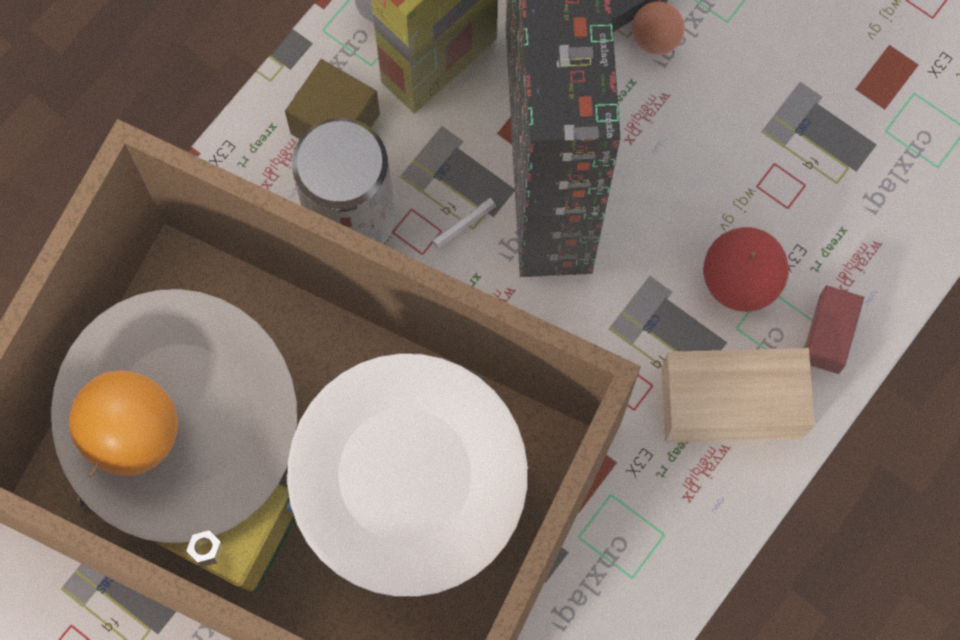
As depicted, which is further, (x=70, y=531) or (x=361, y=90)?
(x=361, y=90)

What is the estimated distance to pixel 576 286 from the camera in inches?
55.54

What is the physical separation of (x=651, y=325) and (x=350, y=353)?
22.1 centimetres

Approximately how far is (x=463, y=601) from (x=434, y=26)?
1.319 ft

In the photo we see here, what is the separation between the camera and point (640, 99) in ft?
4.76

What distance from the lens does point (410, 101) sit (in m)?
1.43

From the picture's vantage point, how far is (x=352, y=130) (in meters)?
1.31

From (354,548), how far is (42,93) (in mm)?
1144

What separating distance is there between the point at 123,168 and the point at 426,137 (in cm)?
25.9

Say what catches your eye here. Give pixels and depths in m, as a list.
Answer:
- nut [199,542]: 1.250 m
- block [833,328]: 1.372 m

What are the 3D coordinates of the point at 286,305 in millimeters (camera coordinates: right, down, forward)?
(-142, -11, 1403)

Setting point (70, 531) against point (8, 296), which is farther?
point (8, 296)

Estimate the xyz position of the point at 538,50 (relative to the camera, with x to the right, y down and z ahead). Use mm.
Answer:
(35, -162, 1156)

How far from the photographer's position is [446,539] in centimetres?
123.9

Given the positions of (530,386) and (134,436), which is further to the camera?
(530,386)

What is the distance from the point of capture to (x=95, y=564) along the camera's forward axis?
1.26 metres

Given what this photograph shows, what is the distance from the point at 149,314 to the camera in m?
1.27

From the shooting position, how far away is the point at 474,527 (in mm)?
1239
